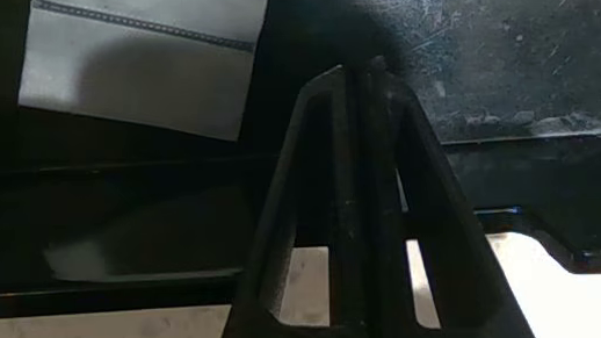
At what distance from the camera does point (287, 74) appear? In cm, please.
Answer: Close to 14 centimeters.
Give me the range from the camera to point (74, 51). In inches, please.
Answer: Maybe 5 inches.
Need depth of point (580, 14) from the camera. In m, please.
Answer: Roughly 0.14 meters.
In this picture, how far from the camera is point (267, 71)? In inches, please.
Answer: Maybe 6 inches.
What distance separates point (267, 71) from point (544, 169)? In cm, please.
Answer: I get 5 centimeters.
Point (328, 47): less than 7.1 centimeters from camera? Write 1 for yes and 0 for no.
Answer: 0
